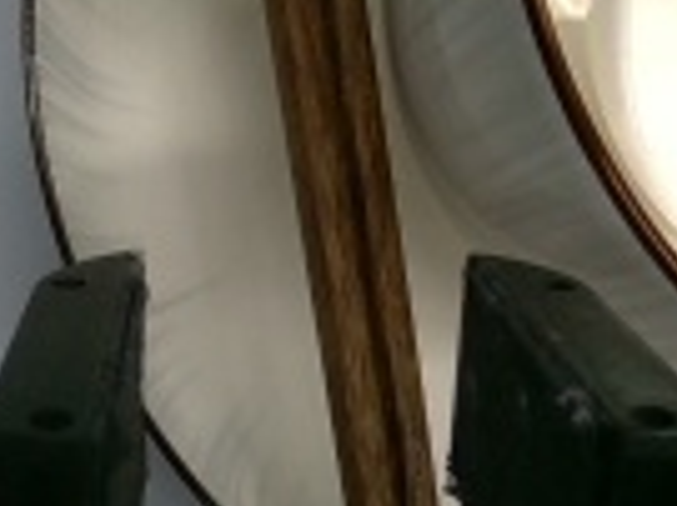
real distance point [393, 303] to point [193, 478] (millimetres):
34
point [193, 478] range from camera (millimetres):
131
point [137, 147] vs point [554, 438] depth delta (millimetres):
67
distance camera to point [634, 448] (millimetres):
79
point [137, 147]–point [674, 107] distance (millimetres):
82
